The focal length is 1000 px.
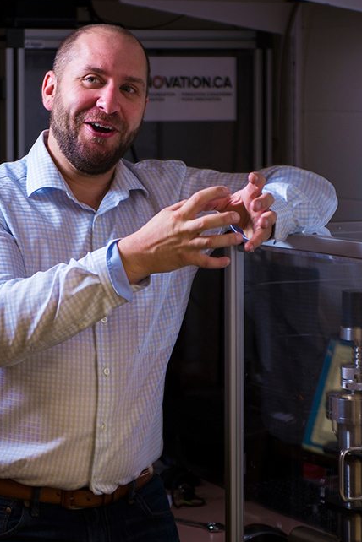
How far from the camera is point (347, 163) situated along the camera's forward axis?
2.42m

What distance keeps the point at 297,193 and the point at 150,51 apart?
86 centimetres

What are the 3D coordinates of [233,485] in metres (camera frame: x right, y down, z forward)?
(0.09, 0.38, 1.76)

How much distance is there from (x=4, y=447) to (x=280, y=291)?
554 mm

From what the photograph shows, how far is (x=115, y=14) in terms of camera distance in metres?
3.04

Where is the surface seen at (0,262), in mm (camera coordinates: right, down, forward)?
(-257, -11, 1424)

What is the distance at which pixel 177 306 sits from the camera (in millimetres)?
1742

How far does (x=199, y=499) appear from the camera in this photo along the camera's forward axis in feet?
7.32

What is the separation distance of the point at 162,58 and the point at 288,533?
1.19 meters

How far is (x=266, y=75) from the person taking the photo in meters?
2.50

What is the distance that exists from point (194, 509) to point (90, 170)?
2.90 feet

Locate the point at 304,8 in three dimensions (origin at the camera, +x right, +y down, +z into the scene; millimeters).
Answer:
(302, -641, 2504)

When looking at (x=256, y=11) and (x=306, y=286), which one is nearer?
(x=306, y=286)

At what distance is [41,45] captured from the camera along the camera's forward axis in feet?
7.63

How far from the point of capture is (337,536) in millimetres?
1593

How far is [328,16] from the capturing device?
245 centimetres

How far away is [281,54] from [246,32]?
0.12m

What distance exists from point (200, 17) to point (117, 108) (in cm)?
87

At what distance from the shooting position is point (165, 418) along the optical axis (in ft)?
7.79
